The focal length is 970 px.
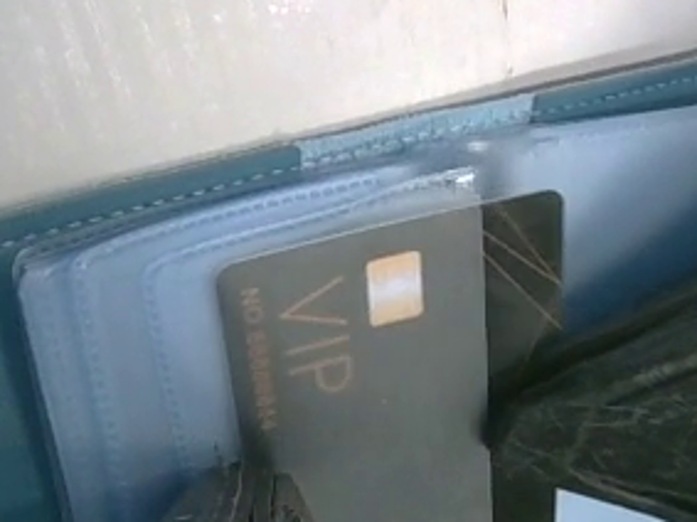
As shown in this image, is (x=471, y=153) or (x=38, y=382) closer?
(x=38, y=382)

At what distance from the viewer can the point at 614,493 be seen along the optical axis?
6.31 inches

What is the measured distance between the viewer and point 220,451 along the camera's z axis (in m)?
0.145

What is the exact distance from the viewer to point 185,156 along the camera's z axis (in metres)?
0.132

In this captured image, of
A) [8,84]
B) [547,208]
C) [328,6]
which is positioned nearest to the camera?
[8,84]

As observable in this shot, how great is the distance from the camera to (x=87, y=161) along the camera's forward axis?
12.4 centimetres

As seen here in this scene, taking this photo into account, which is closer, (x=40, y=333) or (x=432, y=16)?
(x=40, y=333)

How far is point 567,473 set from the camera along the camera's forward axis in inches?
6.34

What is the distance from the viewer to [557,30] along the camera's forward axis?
16.4 cm

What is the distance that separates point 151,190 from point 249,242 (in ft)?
0.052

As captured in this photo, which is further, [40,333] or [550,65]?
[550,65]

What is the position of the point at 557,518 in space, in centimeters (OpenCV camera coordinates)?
(4.0, 5.0, 18.4)

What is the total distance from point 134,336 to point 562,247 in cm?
7.3

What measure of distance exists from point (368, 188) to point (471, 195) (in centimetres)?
1.8

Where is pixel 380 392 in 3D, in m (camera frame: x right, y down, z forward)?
(0.005, 0.021, 0.154)

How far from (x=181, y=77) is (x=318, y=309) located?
39 millimetres

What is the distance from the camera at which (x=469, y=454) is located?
0.544 ft

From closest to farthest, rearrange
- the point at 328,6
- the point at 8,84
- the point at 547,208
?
1. the point at 8,84
2. the point at 328,6
3. the point at 547,208

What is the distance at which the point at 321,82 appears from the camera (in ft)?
0.462

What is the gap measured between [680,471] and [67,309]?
102 mm

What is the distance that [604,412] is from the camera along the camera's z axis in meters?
0.156

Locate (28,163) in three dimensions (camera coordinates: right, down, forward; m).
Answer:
(-0.040, -0.012, 0.120)

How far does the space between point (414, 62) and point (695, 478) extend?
8.1 centimetres
